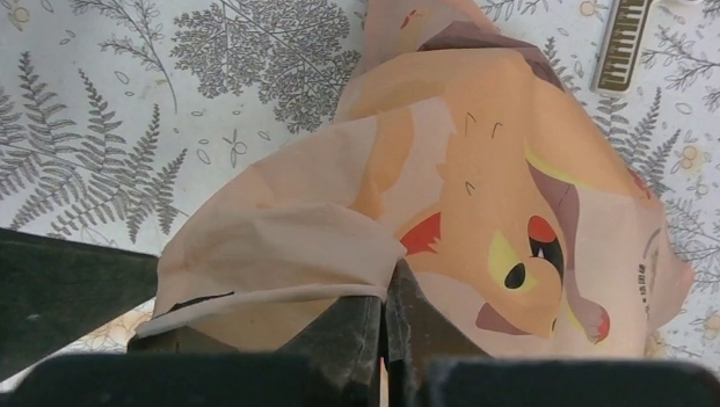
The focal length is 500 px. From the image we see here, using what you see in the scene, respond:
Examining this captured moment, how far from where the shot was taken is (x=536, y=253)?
0.181 m

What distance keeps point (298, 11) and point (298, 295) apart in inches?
8.08

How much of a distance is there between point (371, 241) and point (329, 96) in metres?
0.172

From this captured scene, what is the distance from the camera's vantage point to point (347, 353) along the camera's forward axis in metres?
0.079

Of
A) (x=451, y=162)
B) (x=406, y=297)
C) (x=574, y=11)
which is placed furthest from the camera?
(x=574, y=11)

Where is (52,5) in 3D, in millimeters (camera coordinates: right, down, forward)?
(-162, -105, 272)

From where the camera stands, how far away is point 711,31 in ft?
0.918

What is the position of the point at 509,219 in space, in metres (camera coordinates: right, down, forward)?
(0.053, 0.006, 0.175)

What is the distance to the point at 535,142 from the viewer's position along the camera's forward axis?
198mm

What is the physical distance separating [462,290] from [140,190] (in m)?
0.205

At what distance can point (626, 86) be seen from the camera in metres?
0.270

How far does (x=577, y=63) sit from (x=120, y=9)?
25.4 centimetres

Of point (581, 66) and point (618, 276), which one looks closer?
point (618, 276)

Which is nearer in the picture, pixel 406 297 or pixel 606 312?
pixel 406 297

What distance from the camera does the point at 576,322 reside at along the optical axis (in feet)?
0.619

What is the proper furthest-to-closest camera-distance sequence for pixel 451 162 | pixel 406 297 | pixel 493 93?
1. pixel 493 93
2. pixel 451 162
3. pixel 406 297

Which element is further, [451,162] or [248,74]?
[248,74]

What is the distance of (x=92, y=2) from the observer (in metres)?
0.273

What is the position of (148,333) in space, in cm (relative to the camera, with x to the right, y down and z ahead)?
(-5.0, 3.1, 12.2)

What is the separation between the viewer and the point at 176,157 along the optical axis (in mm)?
283

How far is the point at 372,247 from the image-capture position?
0.402ft

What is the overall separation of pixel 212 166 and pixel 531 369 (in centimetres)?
27.0

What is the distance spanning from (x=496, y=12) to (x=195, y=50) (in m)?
0.167
